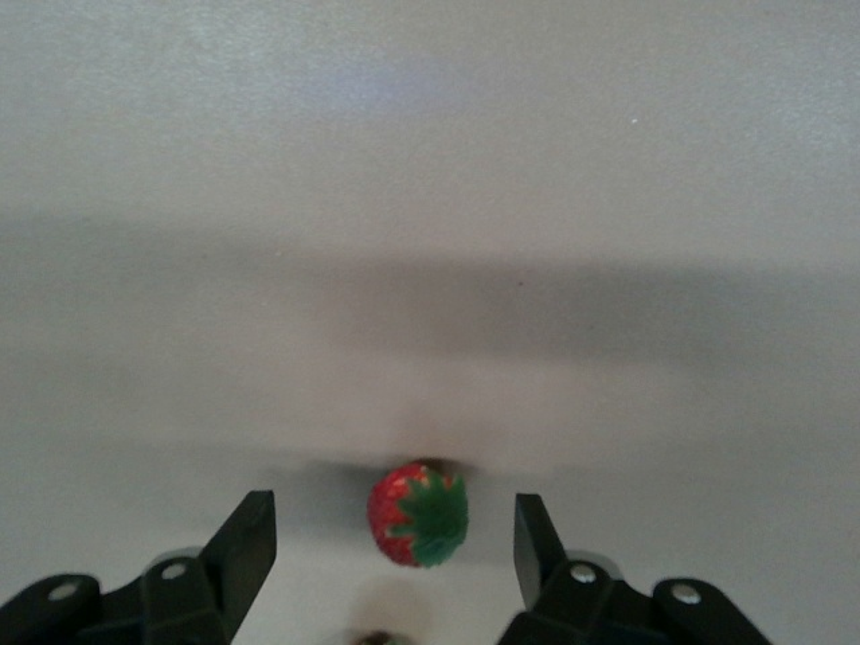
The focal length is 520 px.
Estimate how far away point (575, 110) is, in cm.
14.7
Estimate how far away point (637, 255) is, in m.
0.158
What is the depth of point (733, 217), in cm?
15.4
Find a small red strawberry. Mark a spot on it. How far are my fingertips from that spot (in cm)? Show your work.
Where the fingertips would meet: pixel (399, 513), depth ~ 16.4 cm
Small red strawberry: pixel (417, 507), depth ~ 15.9 cm
Ahead = object depth - fingertip depth = 15.9 - 16.4 = -0.5 cm
Right of the fingertips ~ 0.6 cm
Down from the fingertips ~ -0.4 cm
Straight-line distance = sqrt(ahead**2 + right**2 + down**2) = sqrt((-0.5)**2 + 0.6**2 + (-0.4)**2) = 0.9 cm
